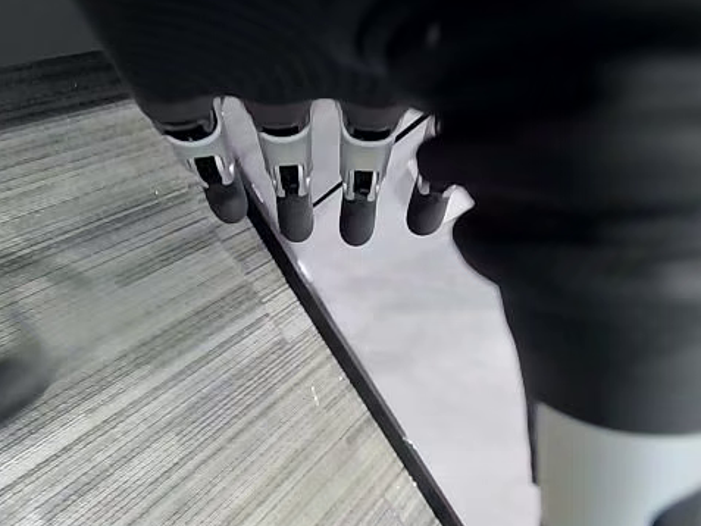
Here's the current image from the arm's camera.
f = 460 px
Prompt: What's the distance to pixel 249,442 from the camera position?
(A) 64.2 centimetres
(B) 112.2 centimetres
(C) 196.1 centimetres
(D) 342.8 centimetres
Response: (A) 64.2 centimetres

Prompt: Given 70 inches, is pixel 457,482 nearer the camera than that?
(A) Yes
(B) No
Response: (A) Yes

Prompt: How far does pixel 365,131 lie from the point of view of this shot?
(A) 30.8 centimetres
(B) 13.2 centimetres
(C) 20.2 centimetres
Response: (B) 13.2 centimetres

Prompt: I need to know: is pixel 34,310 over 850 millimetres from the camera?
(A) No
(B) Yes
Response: (A) No

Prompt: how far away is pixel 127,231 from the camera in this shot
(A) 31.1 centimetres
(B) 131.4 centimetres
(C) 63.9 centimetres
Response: (C) 63.9 centimetres

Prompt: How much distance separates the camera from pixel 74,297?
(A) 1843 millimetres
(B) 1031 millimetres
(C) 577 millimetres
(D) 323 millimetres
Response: (C) 577 millimetres

